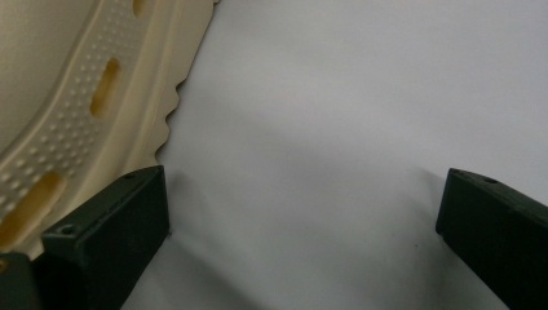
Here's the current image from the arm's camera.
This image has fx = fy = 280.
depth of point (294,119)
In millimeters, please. 146 mm
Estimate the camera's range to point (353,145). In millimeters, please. 137 mm
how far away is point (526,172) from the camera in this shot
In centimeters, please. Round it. 12 cm
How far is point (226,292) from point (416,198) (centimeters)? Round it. 10 cm
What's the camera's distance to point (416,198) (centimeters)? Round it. 13 cm
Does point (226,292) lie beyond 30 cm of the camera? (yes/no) No
